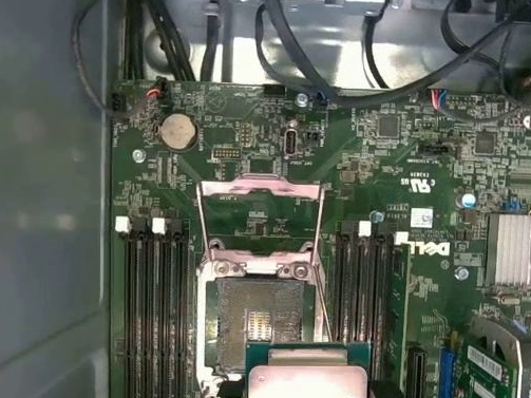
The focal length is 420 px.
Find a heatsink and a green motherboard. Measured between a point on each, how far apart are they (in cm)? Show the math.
Heatsink: pixel (528, 246), depth ≈ 24.5 cm
Green motherboard: pixel (422, 186), depth ≈ 25.2 cm
Offset across the image ≈ 7.0 cm
Depth offset = 25.2 - 24.5 = 0.7 cm
Total distance = √(offset across the image² + depth offset²) = √(7.0² + 0.7²) = 7.0 cm
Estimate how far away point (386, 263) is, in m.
0.249
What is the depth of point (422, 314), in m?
0.257
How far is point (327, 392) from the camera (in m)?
0.142
